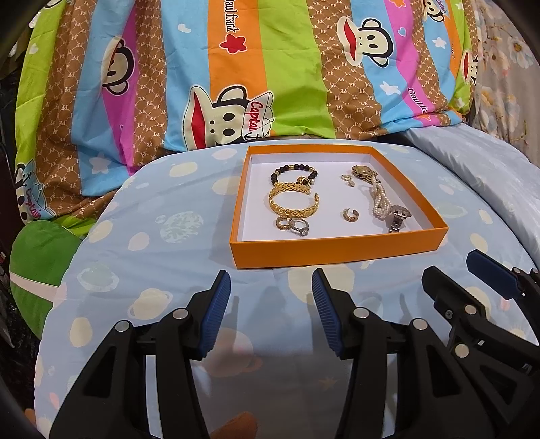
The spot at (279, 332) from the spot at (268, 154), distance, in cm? ~26.2 cm
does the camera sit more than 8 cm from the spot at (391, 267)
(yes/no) Yes
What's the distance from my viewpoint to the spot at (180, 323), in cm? ~6.9 cm
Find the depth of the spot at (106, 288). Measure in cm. ~15.4 cm
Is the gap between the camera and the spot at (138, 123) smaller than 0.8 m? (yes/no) Yes
